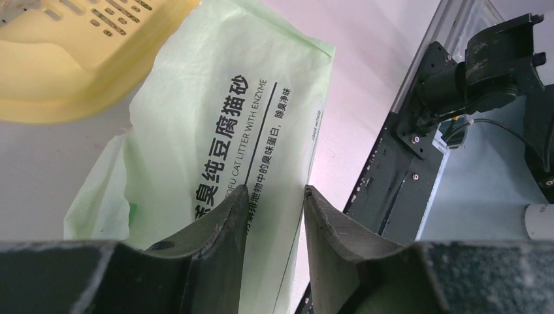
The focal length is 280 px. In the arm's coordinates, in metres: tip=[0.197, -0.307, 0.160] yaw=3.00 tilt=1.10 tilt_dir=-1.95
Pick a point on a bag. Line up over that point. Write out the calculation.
Bag: at (227, 104)
Where the gripper would land: (274, 191)
Gap right in the image ≈ -0.024 m
Gap up in the image ≈ 0.049 m
Image right, in the arm's axes = (cos(yaw), sin(yaw)) = (cos(3.00), sin(3.00)) = (-0.990, 0.141)
Image up, in the arm's axes = (-sin(yaw), cos(yaw)) = (-0.141, -0.990)
Move = gap right × image right + gap up × image up = -0.024 × (-0.990, 0.141) + 0.049 × (-0.141, -0.990) = (0.017, -0.052) m
New position = tip + move = (0.197, -0.307) + (0.017, -0.052) = (0.214, -0.359) m
Length of the move = √(0.017² + (-0.052)²) = 0.055 m
Lined up before the move (within 0.02 m)? 0.055 ≥ 0.02, so no
